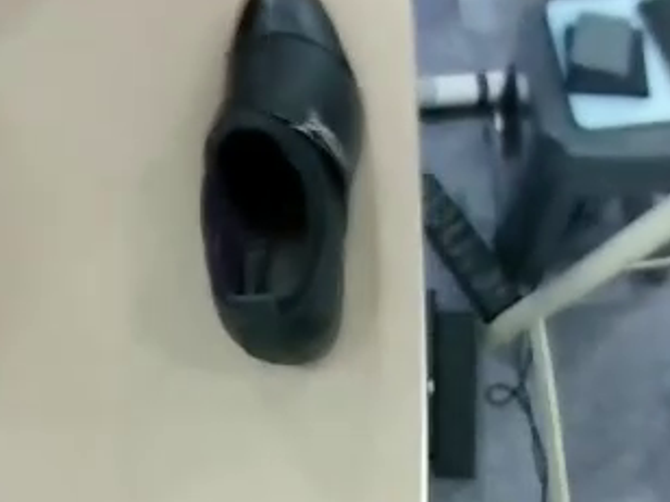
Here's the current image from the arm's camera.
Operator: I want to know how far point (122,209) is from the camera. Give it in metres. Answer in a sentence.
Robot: That's 0.540m.
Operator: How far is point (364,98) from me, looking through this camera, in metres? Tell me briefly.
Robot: Depth: 0.534m.
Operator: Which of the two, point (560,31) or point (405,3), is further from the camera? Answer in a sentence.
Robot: Point (560,31) is further away.
